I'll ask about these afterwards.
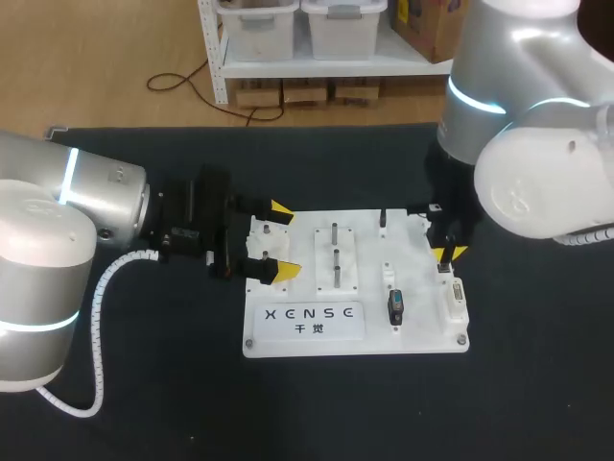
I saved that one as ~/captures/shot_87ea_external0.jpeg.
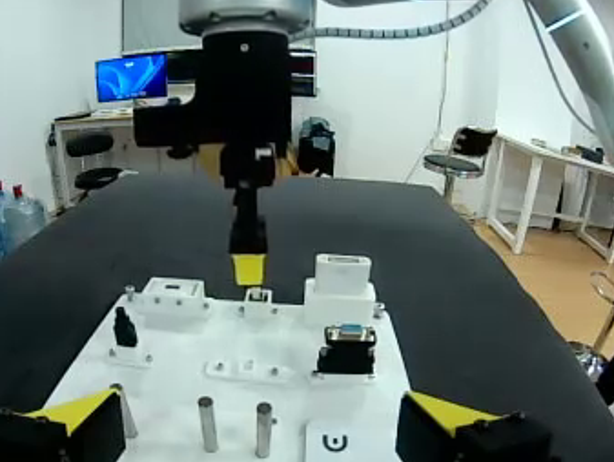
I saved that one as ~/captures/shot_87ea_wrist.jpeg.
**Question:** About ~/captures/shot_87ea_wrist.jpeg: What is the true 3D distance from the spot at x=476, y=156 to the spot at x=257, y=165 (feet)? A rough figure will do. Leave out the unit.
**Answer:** 7

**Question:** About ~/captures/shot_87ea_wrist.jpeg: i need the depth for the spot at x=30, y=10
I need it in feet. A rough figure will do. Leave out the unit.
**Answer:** 5

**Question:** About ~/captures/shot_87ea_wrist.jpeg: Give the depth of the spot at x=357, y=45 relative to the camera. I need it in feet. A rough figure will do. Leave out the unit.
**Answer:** 8

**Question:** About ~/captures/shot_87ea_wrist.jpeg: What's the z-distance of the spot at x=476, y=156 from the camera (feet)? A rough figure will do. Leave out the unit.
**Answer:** 7

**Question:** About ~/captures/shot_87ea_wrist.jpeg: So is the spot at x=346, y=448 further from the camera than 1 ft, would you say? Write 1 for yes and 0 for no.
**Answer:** 0

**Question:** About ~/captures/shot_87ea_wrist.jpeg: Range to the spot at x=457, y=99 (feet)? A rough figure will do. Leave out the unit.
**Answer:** 9

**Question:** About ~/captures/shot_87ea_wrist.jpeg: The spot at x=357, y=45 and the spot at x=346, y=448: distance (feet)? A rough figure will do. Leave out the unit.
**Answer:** 9

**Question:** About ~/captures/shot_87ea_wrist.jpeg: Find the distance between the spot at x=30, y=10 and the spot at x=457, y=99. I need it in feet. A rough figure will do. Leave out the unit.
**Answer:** 10

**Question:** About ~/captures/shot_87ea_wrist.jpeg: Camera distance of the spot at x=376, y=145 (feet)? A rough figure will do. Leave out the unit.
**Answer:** 9

